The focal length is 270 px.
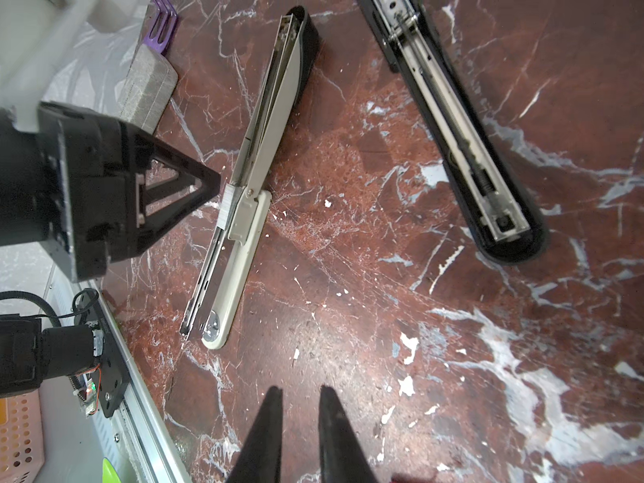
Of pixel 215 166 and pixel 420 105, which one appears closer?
pixel 420 105

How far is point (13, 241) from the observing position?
109 mm

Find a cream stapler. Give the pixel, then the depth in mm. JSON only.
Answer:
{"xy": [238, 234], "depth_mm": 235}

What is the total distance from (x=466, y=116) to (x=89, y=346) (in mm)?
494

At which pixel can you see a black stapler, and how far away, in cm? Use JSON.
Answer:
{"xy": [465, 137], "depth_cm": 14.7}

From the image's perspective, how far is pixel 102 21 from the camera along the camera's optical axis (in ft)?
0.377

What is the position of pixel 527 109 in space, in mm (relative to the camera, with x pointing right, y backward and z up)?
(109, -158, 67)

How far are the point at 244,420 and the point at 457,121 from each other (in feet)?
0.858

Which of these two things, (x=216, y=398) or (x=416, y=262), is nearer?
(x=416, y=262)

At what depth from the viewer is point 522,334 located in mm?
148

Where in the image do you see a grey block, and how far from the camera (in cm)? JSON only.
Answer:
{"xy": [149, 87], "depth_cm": 33.5}

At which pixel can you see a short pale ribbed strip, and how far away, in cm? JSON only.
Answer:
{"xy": [225, 205], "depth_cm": 23.2}

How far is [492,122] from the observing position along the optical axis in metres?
0.165

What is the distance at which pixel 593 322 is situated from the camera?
0.448 feet

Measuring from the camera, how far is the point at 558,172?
0.488 feet

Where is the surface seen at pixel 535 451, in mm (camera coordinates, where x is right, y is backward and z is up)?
(102, -141, -95)

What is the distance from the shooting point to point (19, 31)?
0.323 feet

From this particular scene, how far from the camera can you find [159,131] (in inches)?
14.39

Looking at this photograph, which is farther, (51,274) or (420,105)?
(51,274)

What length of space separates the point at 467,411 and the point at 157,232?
0.199m

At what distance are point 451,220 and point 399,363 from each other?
88 mm
